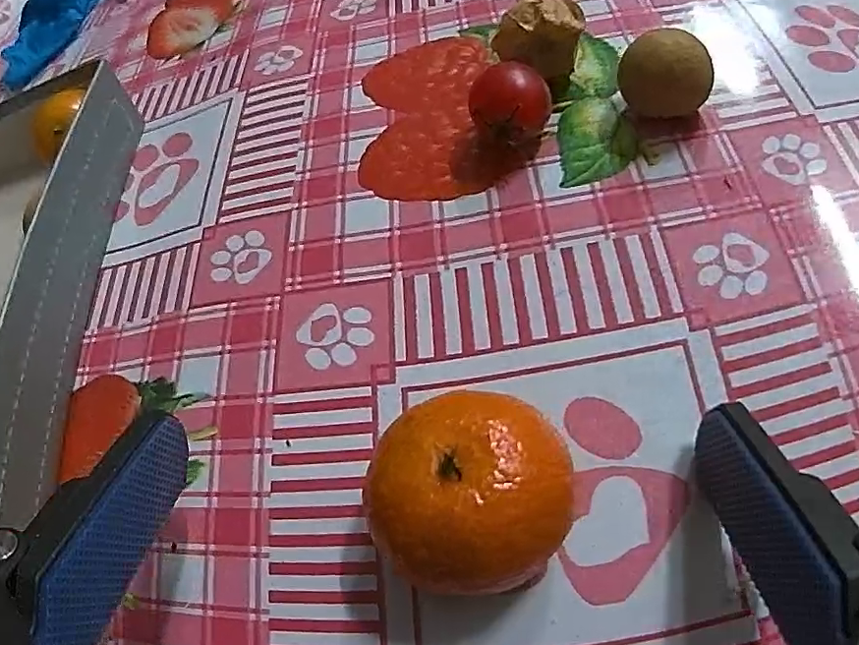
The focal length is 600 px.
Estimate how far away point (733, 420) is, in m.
0.094
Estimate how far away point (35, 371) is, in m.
0.136
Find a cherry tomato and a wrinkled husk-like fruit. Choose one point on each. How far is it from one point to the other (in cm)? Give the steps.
Cherry tomato: pixel (508, 98), depth ≈ 15.3 cm
Wrinkled husk-like fruit: pixel (541, 29), depth ≈ 16.1 cm
Offset across the image ≈ 2.5 cm
Depth offset = 16.1 - 15.3 = 0.8 cm
Distance = √(offset across the image² + depth offset²) = √(2.5² + 0.8²) = 2.6 cm
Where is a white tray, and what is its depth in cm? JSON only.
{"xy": [59, 240], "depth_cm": 15.8}
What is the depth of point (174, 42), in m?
0.257
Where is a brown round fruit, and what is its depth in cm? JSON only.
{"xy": [665, 72], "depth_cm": 14.7}
